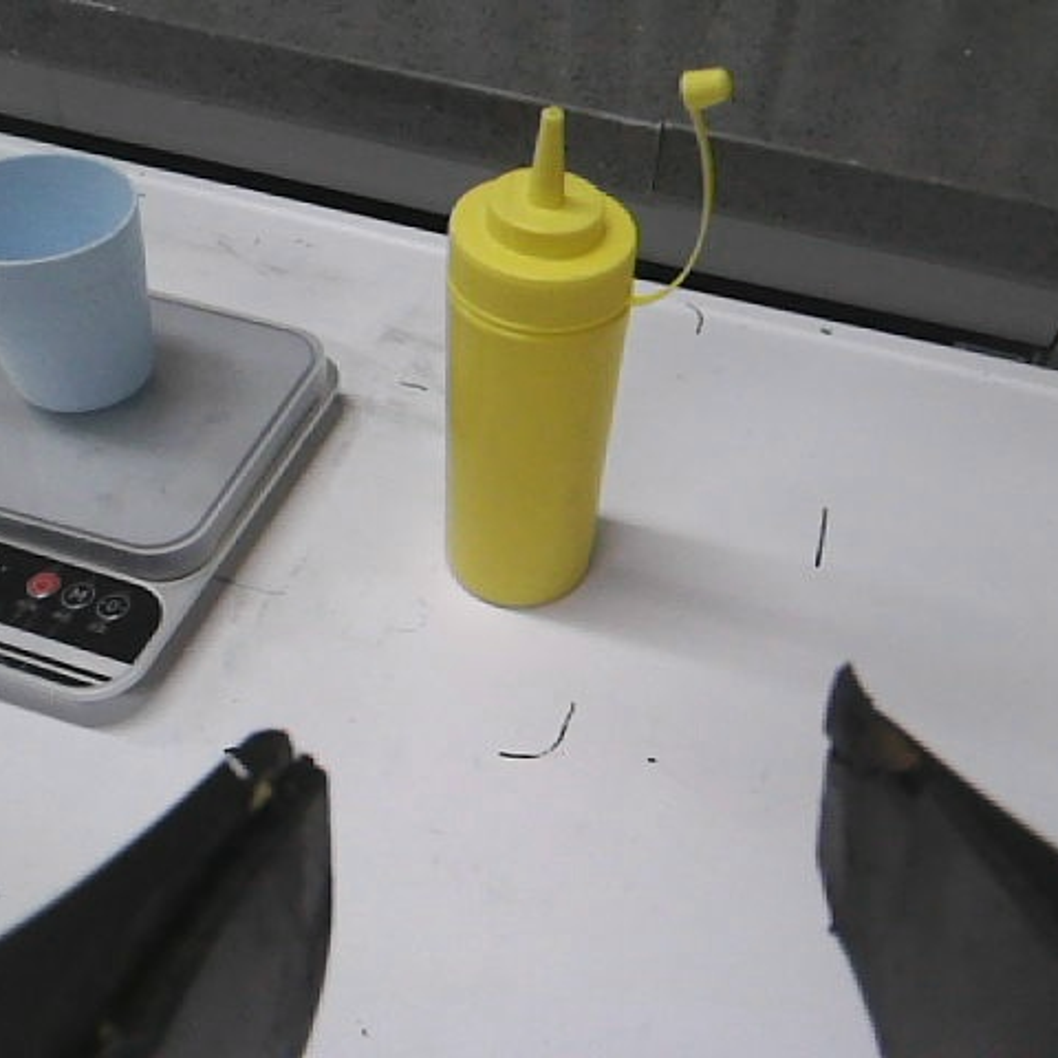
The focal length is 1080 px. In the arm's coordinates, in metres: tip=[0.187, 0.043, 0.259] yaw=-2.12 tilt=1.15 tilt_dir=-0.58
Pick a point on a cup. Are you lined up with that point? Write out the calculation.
Cup: at (36, 232)
Going straight down, the gripper lands: below the image
Gap right in the image ≈ -0.201 m
Gap up in the image ≈ 0.333 m
Image right, in the arm's axes = (cos(yaw), sin(yaw)) = (cos(-2.12), sin(-2.12)) = (-0.522, -0.853)
Image up, in the arm's axes = (-sin(yaw), cos(yaw)) = (0.853, -0.522)
Move = gap right × image right + gap up × image up = -0.201 × (-0.522, -0.853) + 0.333 × (0.853, -0.522) = (0.389, -0.002) m
Target = tip + move = (0.187, 0.043) + (0.389, -0.002) = (0.576, 0.041) m
Length of the move = √(0.389² + (-0.002)²) = 0.389 m
Lined up (within 0.02 m)? 0.389 ≥ 0.02, so no
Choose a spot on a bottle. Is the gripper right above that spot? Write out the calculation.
Bottle: at (541, 298)
Going straight down, the gripper lands: below the image
Gap right in the image ≈ 0.000 m
Gap up in the image ≈ 0.222 m
Image right, in the arm's axes = (cos(yaw), sin(yaw)) = (cos(-2.12), sin(-2.12)) = (-0.522, -0.853)
Image up, in the arm's axes = (-sin(yaw), cos(yaw)) = (0.853, -0.522)
Move = gap right × image right + gap up × image up = 0.000 × (-0.522, -0.853) + 0.222 × (0.853, -0.522) = (0.189, -0.116) m
Target = tip + move = (0.187, 0.043) + (0.189, -0.116) = (0.376, -0.073) m
Length of the move = √(0.189² + (-0.116)²) = 0.222 m
Lined up (within 0.02 m)? 0.222 ≥ 0.02, so no
